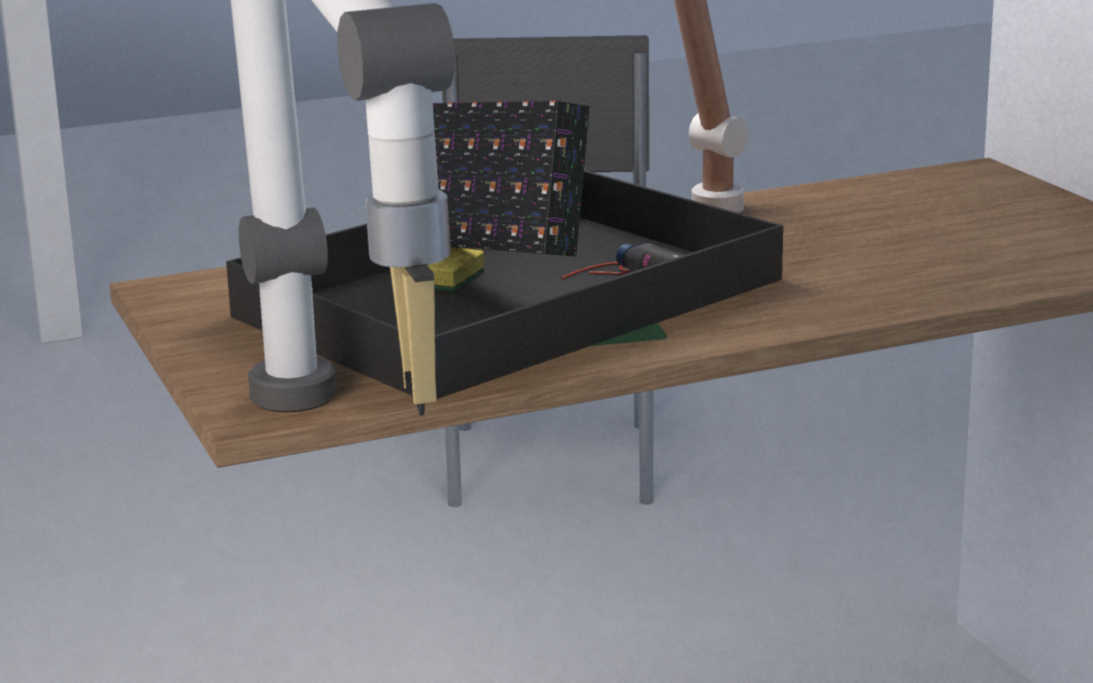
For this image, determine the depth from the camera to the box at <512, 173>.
252cm.
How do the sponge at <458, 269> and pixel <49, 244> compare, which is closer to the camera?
The sponge at <458, 269>.
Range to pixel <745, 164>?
623cm.
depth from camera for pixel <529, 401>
230cm.
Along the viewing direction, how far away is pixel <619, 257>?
265cm.
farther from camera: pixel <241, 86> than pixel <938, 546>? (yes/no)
No.
